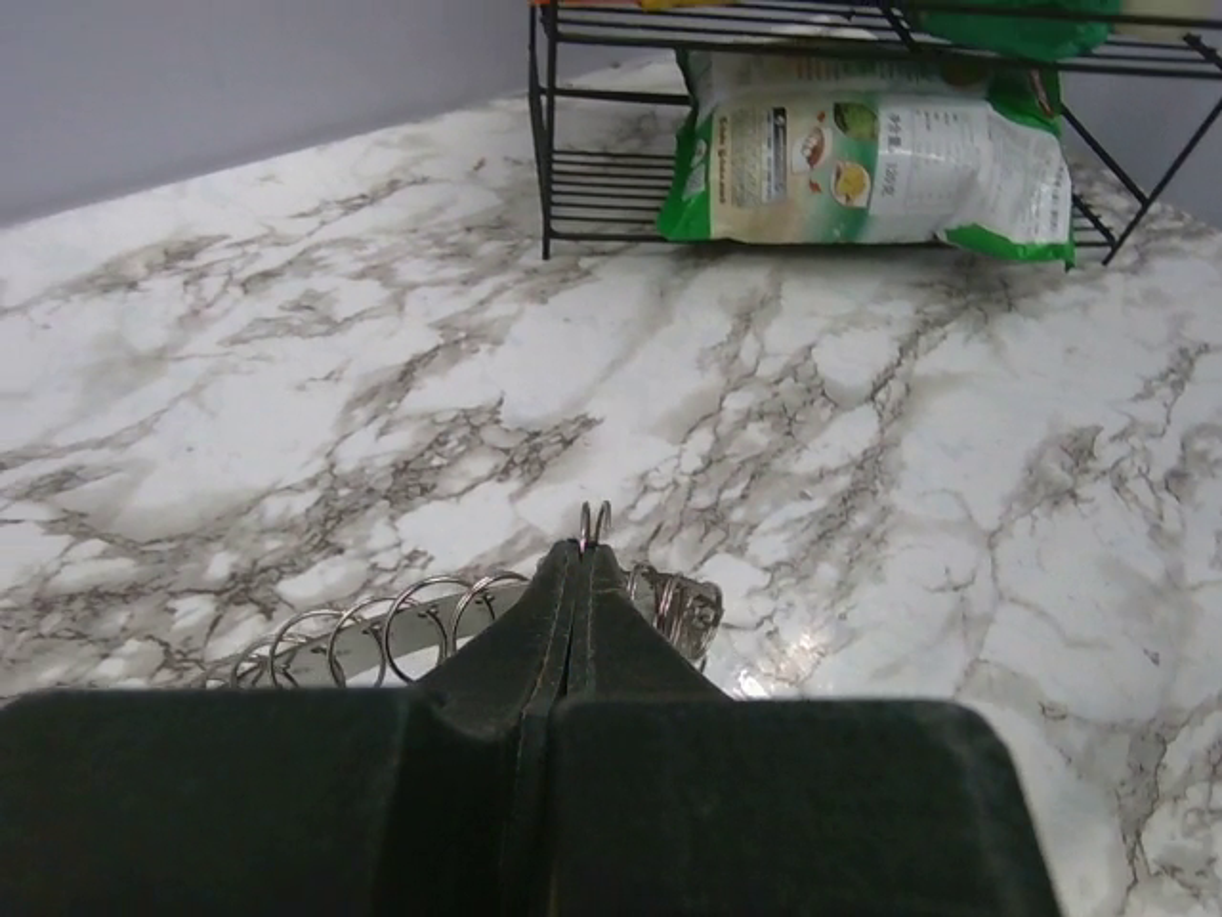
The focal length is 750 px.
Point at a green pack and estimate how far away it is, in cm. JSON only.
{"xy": [799, 151], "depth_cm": 44.9}
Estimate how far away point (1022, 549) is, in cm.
39.4
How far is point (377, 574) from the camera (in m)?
0.347
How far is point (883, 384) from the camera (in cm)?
45.8
